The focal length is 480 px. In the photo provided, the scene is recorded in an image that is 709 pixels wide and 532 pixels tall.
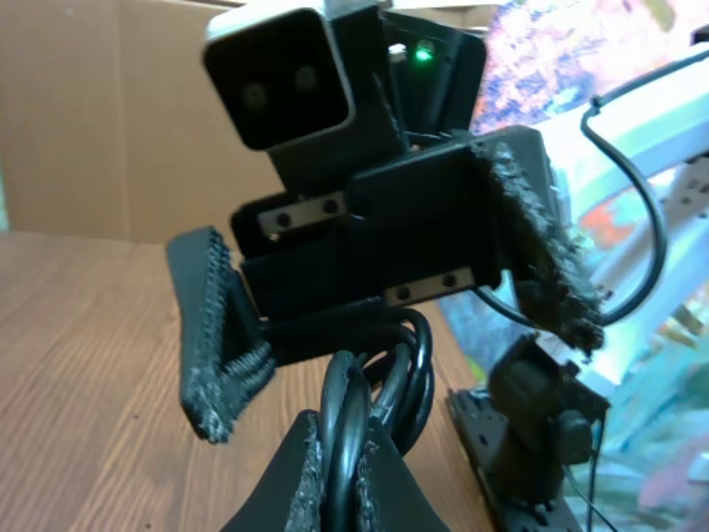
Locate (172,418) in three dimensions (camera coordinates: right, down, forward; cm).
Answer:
(-19.2, 16.1, 50.2)

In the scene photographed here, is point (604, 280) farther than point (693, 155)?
Yes

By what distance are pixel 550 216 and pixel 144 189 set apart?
0.847 meters

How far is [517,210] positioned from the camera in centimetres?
13.6

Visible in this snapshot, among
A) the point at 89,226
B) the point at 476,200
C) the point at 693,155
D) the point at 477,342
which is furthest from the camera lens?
the point at 477,342

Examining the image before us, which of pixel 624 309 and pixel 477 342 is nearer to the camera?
pixel 624 309

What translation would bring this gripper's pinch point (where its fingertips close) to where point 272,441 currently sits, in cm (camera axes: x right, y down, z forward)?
(-8.3, 14.8, 40.2)

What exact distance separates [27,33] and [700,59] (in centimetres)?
88.1

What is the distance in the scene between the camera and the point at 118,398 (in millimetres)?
517

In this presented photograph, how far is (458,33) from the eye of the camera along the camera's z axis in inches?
9.57

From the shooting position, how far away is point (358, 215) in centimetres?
17.7

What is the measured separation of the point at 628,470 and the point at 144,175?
139.2 centimetres

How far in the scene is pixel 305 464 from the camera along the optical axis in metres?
0.073

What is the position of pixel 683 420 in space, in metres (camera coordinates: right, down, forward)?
(0.836, 0.393, 1.221)

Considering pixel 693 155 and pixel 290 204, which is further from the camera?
pixel 693 155

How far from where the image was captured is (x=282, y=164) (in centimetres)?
18.7

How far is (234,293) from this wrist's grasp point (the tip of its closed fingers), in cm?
9.3

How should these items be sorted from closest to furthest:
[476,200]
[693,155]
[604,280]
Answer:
[476,200] < [693,155] < [604,280]

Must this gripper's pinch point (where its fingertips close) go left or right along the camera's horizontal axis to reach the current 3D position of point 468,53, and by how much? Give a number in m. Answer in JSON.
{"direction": "right", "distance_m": 0.062}

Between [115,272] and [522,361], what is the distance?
64.4 cm

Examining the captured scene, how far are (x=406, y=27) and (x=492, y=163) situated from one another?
0.110m

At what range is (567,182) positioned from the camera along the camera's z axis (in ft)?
0.925

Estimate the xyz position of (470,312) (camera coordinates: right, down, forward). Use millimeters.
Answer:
(238, 96, 993)

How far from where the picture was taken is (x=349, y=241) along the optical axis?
0.632 ft

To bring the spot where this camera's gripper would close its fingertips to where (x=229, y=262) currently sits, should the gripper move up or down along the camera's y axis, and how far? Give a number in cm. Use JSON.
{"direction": "up", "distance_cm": 3.5}

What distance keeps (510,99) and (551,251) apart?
814 millimetres

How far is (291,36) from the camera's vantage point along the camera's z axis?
0.147 meters
